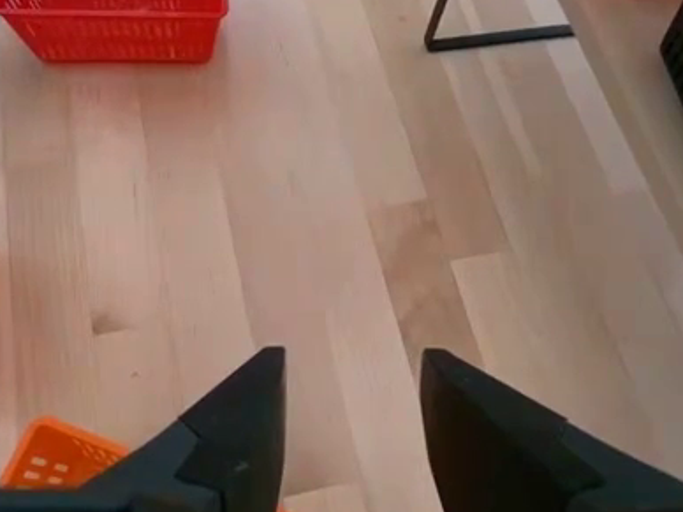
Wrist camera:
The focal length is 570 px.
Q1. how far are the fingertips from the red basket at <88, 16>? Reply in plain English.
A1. The separation between the fingertips and the red basket at <88, 16> measures 36.8 cm.

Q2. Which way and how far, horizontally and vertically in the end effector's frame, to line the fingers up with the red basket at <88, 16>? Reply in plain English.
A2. To line the gripper up with the red basket at <88, 16> in its own frame, it should move 15.0 cm to the left and 9.4 cm up.

